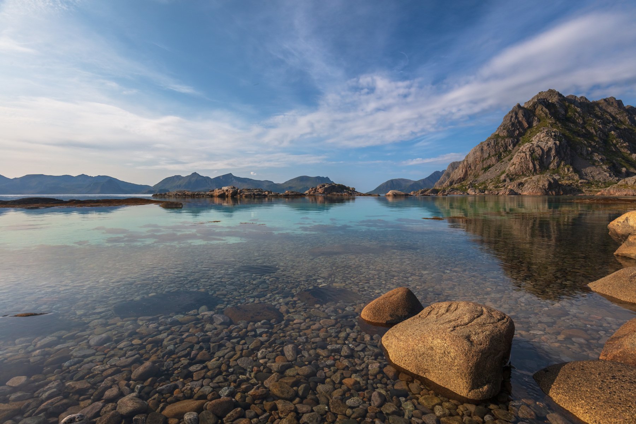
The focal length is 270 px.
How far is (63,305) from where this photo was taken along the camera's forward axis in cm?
1240

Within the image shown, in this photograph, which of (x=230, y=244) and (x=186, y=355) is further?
(x=230, y=244)

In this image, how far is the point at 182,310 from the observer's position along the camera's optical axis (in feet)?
39.7

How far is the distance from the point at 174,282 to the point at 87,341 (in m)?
6.45

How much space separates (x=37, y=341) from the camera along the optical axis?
30.6 ft

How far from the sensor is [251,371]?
804 cm

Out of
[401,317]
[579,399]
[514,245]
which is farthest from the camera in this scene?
[514,245]

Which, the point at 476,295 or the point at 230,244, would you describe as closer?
the point at 476,295

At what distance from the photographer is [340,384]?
7504 millimetres

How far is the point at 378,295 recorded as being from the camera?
14.1m

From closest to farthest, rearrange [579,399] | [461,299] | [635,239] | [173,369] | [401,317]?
[579,399], [173,369], [401,317], [461,299], [635,239]

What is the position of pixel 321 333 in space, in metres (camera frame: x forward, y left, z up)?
(10.26, -0.13, -4.65)

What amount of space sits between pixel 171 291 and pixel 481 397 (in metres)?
14.3

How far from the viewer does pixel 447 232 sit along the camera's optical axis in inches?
1393

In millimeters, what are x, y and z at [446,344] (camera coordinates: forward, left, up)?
(7480, -3586, -3694)

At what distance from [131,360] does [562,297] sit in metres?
18.8

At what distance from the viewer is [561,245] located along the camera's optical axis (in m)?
25.8

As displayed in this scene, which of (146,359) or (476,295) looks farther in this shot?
(476,295)

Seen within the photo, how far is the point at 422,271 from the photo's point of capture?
18.3 meters

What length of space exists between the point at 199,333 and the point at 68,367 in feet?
12.0

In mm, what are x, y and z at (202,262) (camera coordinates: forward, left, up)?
(20500, 8800, -3852)

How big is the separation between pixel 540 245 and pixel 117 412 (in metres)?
33.4

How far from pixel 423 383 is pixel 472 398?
4.01 ft
